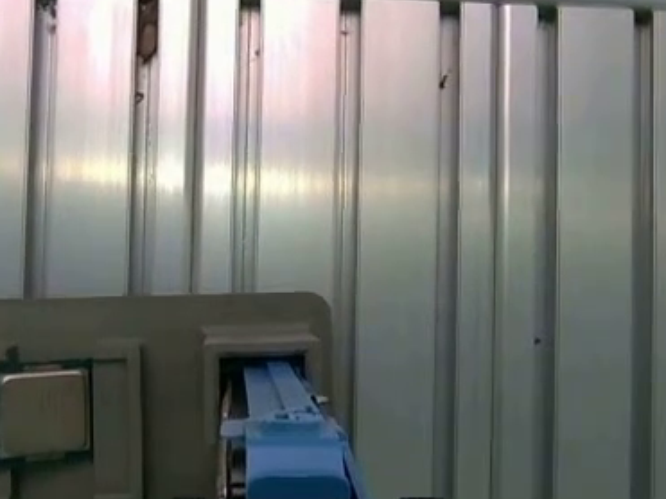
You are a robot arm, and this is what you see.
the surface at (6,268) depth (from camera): 26.1 centimetres
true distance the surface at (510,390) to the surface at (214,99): 16.3 centimetres
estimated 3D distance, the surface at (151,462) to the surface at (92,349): 4.7 centimetres
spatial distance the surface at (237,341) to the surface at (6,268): 10.1 centimetres
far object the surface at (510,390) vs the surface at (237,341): the surface at (510,390)
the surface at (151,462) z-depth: 25.8 centimetres
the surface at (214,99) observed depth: 27.6 centimetres
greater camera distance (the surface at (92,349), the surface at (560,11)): the surface at (560,11)
